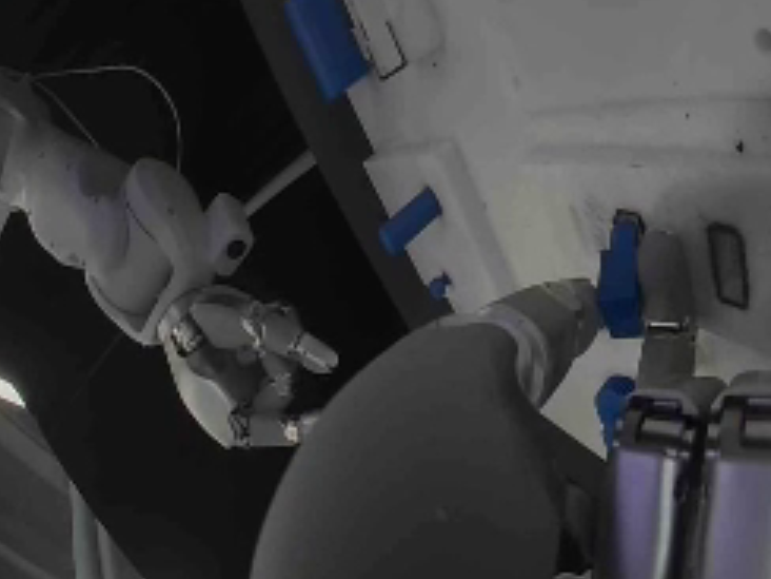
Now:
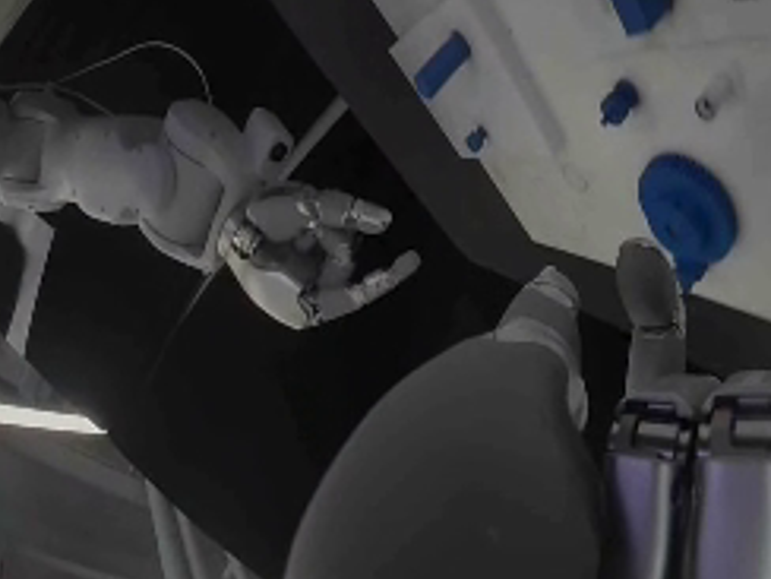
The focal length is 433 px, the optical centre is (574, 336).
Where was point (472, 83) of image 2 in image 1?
[441, 236]
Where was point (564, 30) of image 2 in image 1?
[538, 233]
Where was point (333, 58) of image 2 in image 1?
[313, 130]
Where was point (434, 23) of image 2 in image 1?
[410, 168]
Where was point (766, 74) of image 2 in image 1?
[740, 362]
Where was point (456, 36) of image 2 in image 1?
[430, 194]
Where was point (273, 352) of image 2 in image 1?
hidden
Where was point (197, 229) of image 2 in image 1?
[141, 301]
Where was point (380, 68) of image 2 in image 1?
[356, 163]
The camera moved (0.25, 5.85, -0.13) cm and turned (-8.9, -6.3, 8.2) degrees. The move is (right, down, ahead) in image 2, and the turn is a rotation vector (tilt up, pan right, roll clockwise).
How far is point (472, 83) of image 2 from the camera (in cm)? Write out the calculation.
In image 1: (441, 236)
Lens distortion: too large to triangulate
Estimated depth: about 28.9 cm
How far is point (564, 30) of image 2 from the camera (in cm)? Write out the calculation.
In image 1: (538, 233)
Lens distortion: too large to triangulate
Estimated depth: about 21.2 cm
